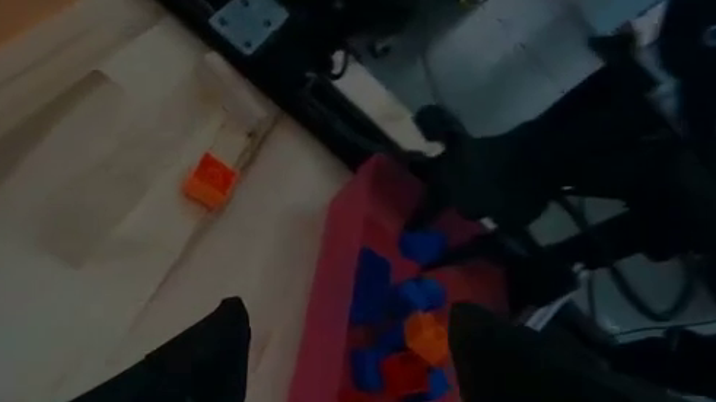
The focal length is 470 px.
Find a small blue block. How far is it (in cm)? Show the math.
Pixel: (422, 245)
Edge pixels: (400, 247), (445, 247)
Span in the image = 445 - 400 = 45 px
True span ≈ 4.0 cm
Depth = focal length · true span / span in the image = 470 · 4.0 / 45 = 41.8 cm
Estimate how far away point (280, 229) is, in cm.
41.8
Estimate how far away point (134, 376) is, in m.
0.07
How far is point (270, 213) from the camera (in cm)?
41.9
